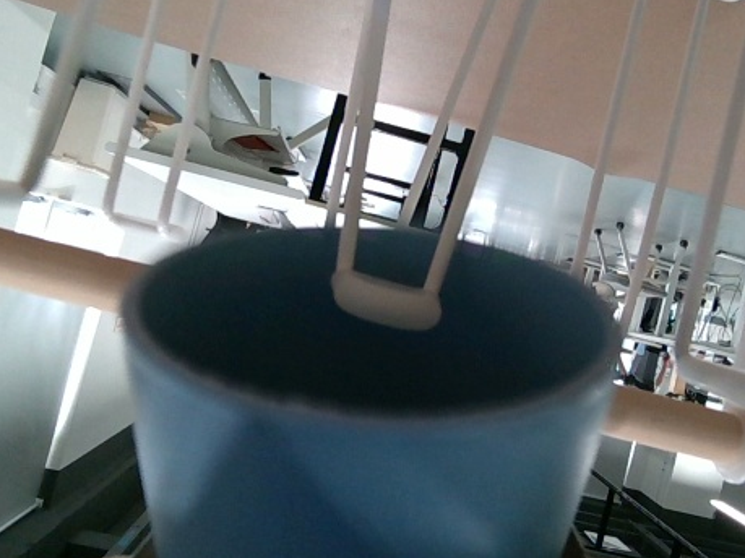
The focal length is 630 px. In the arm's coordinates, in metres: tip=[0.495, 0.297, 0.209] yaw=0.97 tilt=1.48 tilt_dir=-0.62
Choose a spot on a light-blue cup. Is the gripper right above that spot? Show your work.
Light-blue cup: pixel (364, 485)
Spot straight below the gripper: (424, 314)
Gap right in the picture ~ -0.005 m
Gap up in the picture ~ 0.055 m (as if seen from straight overhead; perspective puts the point's pixel below the landing spot)
Picture right, in the arm's axes = (cos(yaw), sin(yaw)) = (cos(0.97), sin(0.97)) = (0.565, 0.825)
Picture up, in the arm's axes = (-sin(yaw), cos(yaw)) = (-0.825, 0.565)
Move = gap right * picture right + gap up * picture up = -0.005 * (0.565, 0.825) + 0.055 * (-0.825, 0.565) = (-0.048, 0.027) m
New position = tip + move = (0.495, 0.297) + (-0.048, 0.027) = (0.447, 0.324) m
Distance to move = sqrt((-0.048)**2 + 0.027**2) = 0.055 m
Lined up (within 0.02 m)? 0.055 >= 0.02, so no
